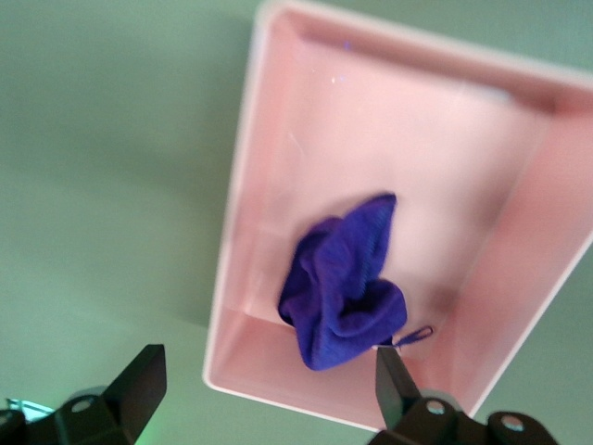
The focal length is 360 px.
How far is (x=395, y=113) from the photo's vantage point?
0.304m

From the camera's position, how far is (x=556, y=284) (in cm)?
24.8

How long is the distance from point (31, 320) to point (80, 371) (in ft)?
0.315

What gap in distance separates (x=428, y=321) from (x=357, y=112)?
23.5 cm

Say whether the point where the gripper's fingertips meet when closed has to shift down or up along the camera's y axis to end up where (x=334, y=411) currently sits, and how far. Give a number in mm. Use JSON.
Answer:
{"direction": "down", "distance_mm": 116}

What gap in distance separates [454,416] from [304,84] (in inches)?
10.55

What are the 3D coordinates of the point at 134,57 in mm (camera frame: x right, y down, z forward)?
(-144, -146, 313)

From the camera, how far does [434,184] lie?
32.5 centimetres

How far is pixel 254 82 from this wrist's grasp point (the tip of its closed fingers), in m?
0.156

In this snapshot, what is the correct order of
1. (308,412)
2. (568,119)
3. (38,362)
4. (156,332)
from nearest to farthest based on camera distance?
(568,119)
(308,412)
(156,332)
(38,362)

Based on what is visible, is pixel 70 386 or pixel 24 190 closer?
pixel 24 190

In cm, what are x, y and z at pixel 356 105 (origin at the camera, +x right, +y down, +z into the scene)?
(4.9, -10.1, 30.4)

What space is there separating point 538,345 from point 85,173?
1.685ft

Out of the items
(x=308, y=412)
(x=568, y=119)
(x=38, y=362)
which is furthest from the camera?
(x=38, y=362)

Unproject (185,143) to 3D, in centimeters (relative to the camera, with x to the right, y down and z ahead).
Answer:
(-10.7, -7.7, 34.0)

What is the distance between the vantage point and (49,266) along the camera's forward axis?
1.385 feet

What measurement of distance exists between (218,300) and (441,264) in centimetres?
22.0

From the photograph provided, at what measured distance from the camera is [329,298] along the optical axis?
303 mm

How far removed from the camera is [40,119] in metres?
0.346

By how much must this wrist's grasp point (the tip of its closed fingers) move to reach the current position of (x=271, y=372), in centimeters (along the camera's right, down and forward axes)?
(-1.7, 8.8, 19.2)

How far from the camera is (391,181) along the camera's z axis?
32.9 cm

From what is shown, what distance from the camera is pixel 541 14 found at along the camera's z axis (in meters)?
0.265

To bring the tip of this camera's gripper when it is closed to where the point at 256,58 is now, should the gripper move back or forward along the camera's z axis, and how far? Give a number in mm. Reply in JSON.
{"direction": "forward", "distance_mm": 47}

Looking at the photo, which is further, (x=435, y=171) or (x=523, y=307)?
(x=435, y=171)

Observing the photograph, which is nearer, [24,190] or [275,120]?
[275,120]

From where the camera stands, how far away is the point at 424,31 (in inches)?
10.98

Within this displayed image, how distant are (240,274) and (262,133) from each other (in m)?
0.140
